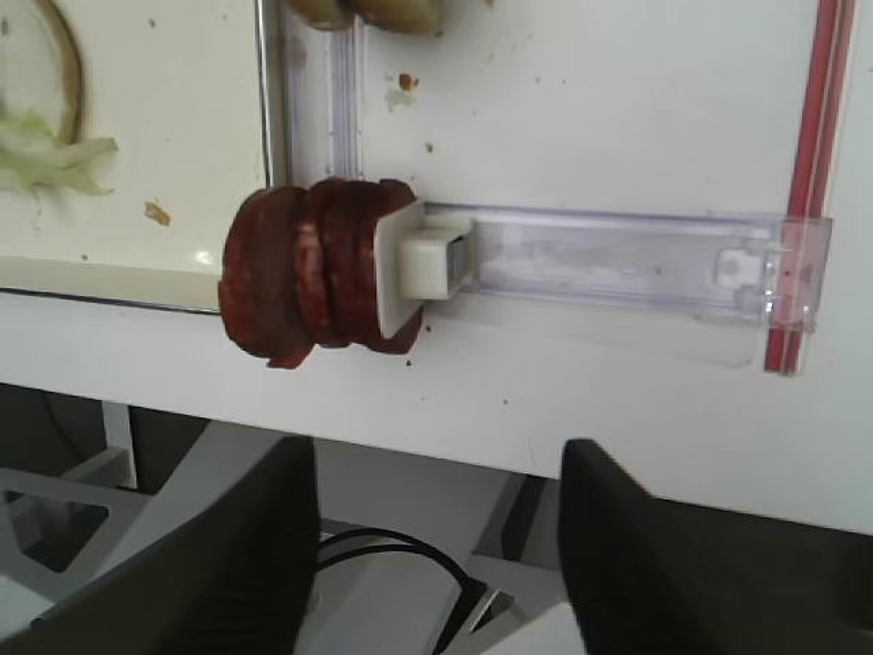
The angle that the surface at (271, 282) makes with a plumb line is 13 deg.
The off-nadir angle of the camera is 25 deg.
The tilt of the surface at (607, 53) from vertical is 90 deg.
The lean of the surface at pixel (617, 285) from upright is 90 deg.
